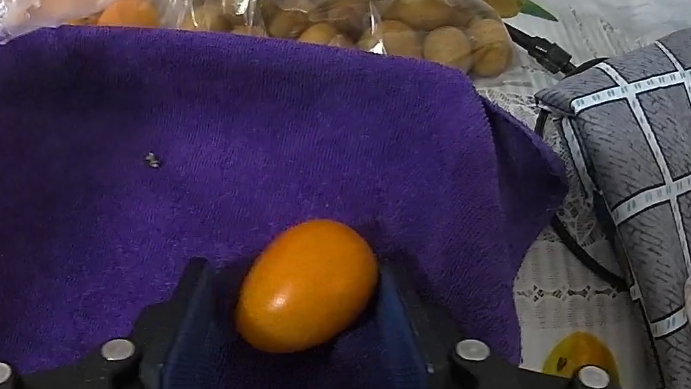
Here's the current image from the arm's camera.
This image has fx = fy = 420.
### Looking at this image, is the oval orange @ [307, 287] too wide for a gripper whose fingers open to 2cm?
A: No B: Yes
B

### What camera-frame translation would place the grey checked cloth @ [639, 117] exactly where the oval orange @ [307, 287] is (left/right, up/down, forward/back)?
A: right: 12.7cm / up: 4.8cm / back: 2.0cm B: left: 12.7cm / up: 4.8cm / back: 2.0cm C: left: 12.7cm / down: 4.8cm / back: 2.0cm D: right: 12.7cm / down: 4.8cm / back: 2.0cm
C

